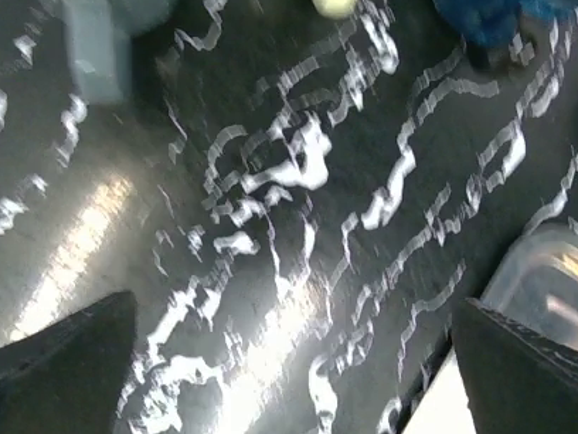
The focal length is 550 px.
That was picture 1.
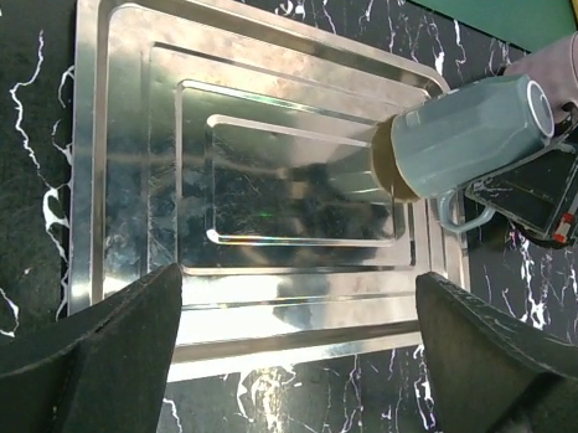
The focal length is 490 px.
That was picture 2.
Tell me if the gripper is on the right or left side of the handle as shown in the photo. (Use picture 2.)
left
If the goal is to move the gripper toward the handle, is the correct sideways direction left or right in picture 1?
left
